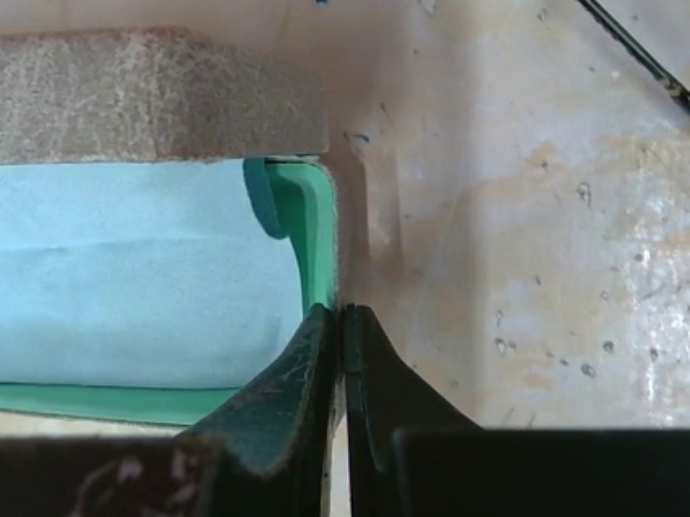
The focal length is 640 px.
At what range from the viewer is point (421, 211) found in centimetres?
15.3

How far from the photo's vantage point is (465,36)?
14.2cm

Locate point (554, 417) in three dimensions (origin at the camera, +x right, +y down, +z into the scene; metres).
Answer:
(0.051, 0.039, 0.155)

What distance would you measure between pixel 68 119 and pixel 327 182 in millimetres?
71

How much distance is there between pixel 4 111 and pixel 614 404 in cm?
14.0

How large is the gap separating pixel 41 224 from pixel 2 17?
0.058 meters

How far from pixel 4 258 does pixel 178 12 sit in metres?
0.081

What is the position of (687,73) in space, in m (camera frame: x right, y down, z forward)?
(0.074, -0.040, 0.133)

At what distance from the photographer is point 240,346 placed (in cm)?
16.7

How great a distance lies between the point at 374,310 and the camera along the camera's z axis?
0.161 m

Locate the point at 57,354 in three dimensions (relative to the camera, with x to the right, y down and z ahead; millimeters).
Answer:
(-80, 27, 180)

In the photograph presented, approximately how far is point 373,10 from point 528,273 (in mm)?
72

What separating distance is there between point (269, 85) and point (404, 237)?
57mm

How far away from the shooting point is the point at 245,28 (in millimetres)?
154

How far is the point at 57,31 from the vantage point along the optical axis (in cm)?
16.6

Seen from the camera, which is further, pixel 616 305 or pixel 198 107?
pixel 616 305

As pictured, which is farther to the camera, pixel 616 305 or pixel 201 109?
pixel 616 305

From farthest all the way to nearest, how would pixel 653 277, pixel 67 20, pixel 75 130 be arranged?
pixel 67 20 → pixel 653 277 → pixel 75 130

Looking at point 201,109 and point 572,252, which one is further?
point 572,252

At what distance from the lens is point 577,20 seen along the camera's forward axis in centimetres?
13.6

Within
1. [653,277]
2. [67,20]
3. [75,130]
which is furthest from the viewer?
[67,20]

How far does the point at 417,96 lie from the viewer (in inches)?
5.81

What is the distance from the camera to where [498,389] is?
6.18 inches
